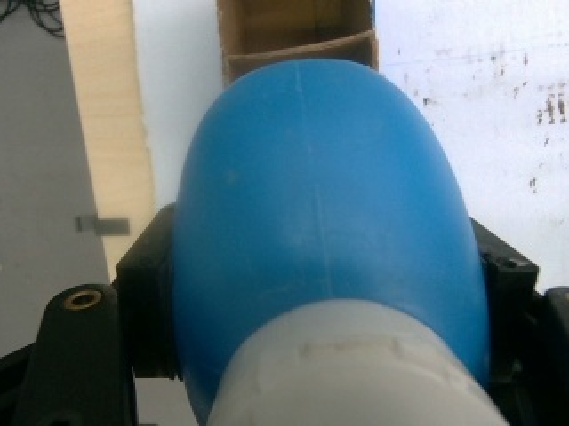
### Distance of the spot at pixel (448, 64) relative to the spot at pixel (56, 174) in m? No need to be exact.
1.12 m

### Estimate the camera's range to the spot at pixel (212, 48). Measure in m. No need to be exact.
0.41 m

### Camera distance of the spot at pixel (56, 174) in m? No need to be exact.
1.12 m

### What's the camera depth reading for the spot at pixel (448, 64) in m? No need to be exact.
0.40 m

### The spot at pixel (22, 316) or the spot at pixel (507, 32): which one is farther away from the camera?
the spot at pixel (22, 316)

